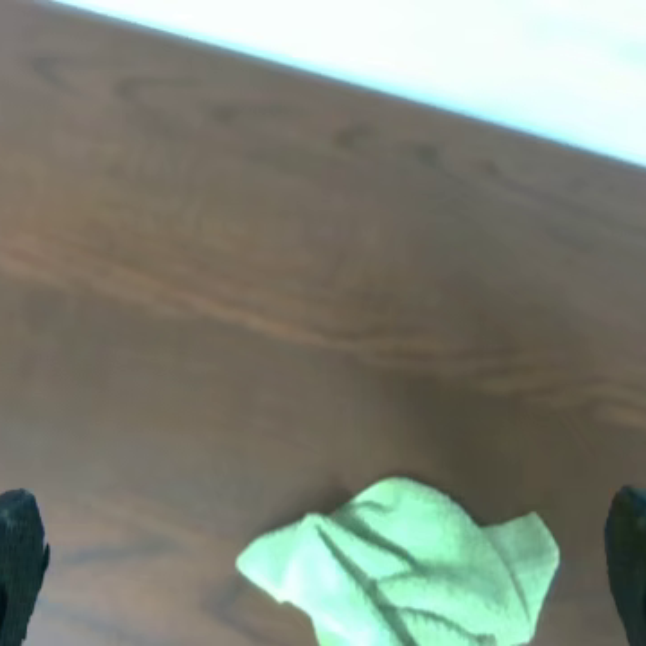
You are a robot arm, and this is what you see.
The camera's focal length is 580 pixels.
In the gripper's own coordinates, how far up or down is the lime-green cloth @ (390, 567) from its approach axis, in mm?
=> Down by 246 millimeters.
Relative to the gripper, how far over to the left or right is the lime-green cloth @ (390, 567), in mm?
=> Right by 49 millimeters.
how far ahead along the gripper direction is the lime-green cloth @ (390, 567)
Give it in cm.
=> 22 centimeters.
